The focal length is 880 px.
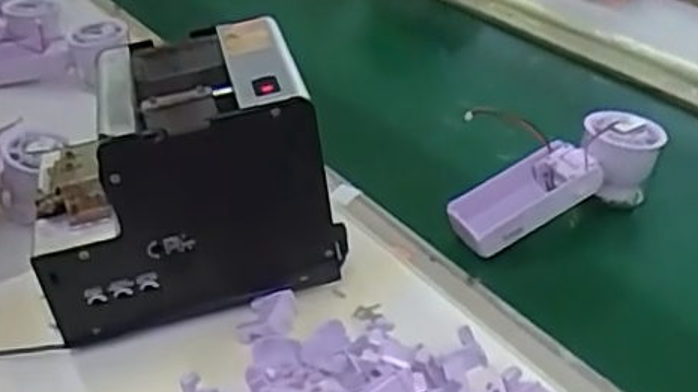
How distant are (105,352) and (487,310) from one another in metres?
0.246

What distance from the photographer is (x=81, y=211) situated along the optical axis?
0.543m

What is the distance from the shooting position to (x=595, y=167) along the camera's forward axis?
0.616 m

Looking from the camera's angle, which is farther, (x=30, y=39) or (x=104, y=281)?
(x=30, y=39)

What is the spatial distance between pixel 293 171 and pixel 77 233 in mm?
136

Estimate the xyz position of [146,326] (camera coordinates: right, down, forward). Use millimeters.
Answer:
(-131, 84, 566)

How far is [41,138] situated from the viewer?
2.169 feet

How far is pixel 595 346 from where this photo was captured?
70.4 centimetres

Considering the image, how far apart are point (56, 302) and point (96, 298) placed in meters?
0.026

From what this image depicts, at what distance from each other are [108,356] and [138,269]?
62mm

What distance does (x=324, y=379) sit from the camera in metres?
0.507

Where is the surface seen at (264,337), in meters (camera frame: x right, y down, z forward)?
(-0.051, 0.085, 0.528)

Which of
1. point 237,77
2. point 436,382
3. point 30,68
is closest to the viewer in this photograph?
point 436,382

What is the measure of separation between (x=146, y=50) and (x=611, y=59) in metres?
0.448

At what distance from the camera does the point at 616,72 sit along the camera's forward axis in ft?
2.699

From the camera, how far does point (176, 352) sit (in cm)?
54.6

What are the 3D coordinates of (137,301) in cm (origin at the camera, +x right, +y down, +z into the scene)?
(-13.3, 6.6, 55.1)

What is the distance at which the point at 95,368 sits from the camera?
0.547 m

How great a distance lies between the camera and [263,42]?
554 mm

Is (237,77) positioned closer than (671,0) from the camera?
Yes

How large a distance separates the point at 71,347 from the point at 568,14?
26.39 inches

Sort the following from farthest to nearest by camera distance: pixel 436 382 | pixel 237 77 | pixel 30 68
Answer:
pixel 30 68 → pixel 237 77 → pixel 436 382

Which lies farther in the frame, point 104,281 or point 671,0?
point 671,0
